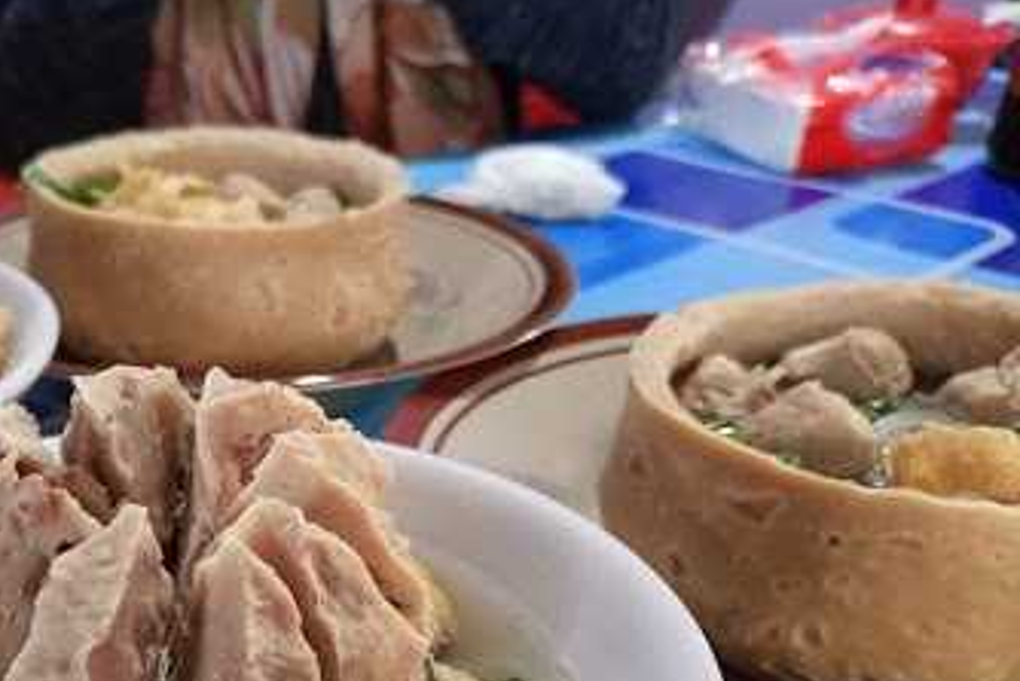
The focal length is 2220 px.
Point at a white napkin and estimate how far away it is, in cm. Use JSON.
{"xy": [539, 184], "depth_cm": 74.5}
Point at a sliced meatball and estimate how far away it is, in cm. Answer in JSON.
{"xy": [90, 673], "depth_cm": 34.3}
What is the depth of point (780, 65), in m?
0.851
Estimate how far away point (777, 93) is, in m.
0.816
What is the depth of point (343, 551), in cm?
35.1
